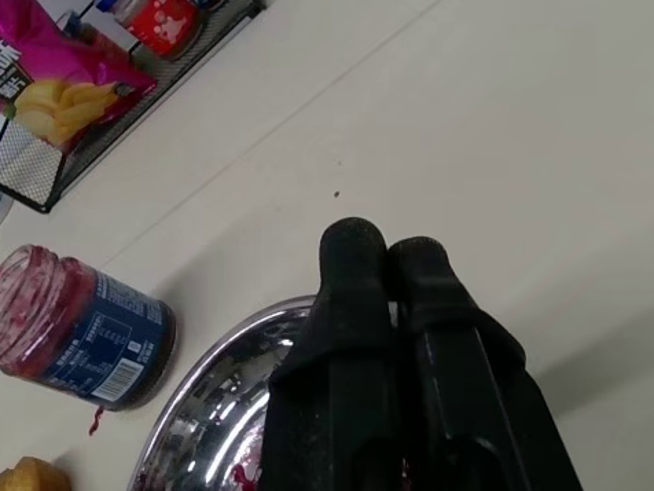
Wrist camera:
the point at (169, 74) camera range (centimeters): 48.6
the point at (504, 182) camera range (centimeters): 19.1
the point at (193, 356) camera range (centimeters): 25.8
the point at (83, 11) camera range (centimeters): 60.7
